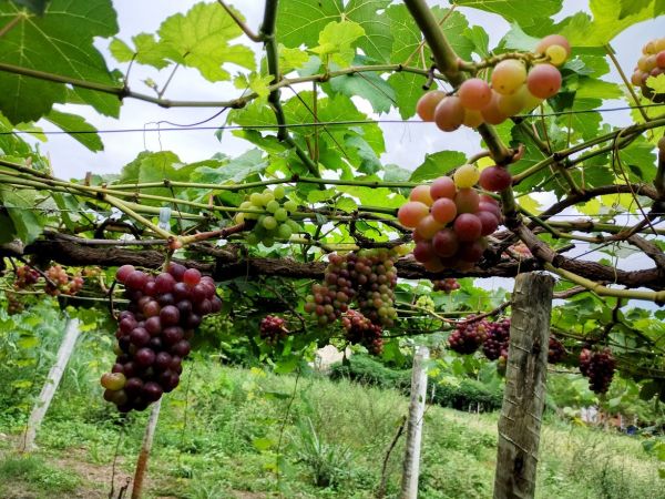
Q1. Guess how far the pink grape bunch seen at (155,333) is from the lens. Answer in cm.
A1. Somewhere near 100.8 cm.

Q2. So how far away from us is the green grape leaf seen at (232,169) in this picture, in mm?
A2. Around 1320 mm.

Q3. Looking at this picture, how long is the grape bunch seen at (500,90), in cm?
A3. Roughly 12.5 cm.

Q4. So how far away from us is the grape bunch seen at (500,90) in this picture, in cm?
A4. Approximately 66.1 cm.

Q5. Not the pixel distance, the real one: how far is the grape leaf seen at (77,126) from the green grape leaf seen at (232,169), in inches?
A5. The distance is about 11.3 in.

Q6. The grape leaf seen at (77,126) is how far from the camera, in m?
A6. Approximately 1.093 m.

